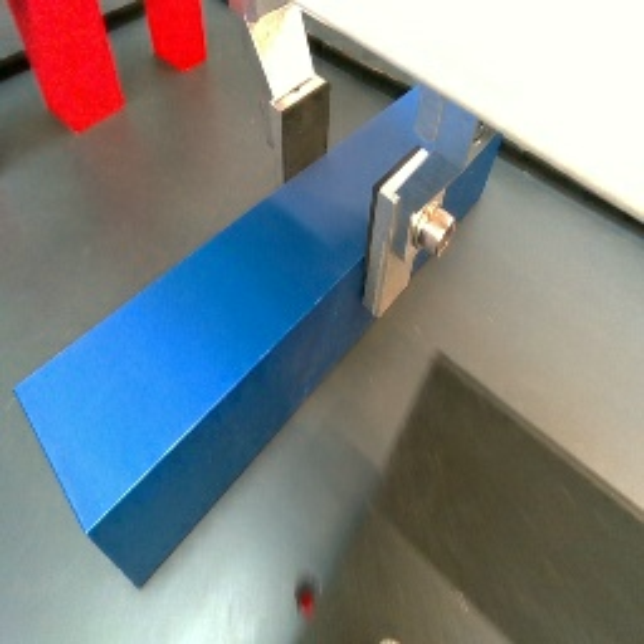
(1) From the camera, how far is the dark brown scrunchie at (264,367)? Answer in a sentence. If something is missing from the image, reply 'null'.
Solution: null
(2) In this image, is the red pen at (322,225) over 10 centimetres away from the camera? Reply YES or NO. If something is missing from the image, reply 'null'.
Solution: null
(3) At which pixel can you see a red block, and how far away, in centimeters? If something is missing from the image, reply 'null'.
Solution: (76,64), 19.6 centimetres
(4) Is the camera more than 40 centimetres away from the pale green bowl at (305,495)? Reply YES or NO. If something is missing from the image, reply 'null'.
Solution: null
